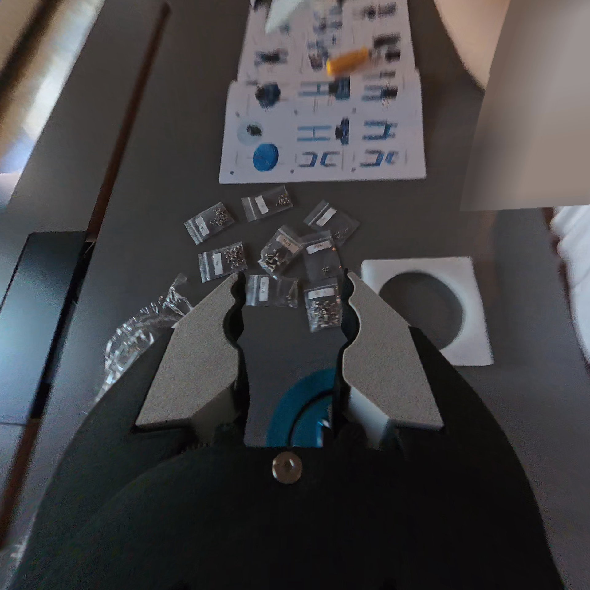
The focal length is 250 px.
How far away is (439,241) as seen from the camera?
29.8 centimetres

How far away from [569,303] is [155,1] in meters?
0.903

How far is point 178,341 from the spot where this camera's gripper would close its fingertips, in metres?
0.083

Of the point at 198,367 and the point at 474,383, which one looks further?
the point at 474,383

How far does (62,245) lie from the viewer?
35.9 centimetres

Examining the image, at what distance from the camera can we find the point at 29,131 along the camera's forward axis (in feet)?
7.404

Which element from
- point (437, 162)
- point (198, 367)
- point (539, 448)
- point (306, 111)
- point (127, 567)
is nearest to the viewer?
point (127, 567)

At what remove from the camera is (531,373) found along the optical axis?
0.246 metres

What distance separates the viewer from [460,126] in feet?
1.131

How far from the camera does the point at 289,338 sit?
0.931 feet

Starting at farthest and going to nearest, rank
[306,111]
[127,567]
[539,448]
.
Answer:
[306,111] > [539,448] > [127,567]

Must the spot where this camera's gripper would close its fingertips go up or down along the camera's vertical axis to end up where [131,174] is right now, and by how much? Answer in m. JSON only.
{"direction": "up", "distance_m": 0.172}

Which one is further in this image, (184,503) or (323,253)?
(323,253)

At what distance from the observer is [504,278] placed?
0.277m

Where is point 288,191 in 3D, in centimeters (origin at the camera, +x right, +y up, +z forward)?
(-0.9, 14.4, 34.5)

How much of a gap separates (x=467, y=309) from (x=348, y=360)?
0.247 m

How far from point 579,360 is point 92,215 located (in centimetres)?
62.3

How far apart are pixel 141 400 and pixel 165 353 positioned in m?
0.017

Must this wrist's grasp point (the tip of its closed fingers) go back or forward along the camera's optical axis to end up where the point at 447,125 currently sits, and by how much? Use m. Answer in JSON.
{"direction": "forward", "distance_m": 0.194}

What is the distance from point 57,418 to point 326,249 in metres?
0.372

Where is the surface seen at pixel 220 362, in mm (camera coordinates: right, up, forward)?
(-23, -21, 78)

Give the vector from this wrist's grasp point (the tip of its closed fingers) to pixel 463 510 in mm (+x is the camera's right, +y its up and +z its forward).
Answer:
(31, -53, -108)

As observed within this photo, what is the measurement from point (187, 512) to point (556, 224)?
16.46 inches

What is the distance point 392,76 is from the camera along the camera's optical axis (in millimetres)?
372

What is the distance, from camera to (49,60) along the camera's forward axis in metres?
2.558

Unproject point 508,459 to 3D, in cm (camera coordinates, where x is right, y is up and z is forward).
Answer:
(4.7, -3.6, 5.5)
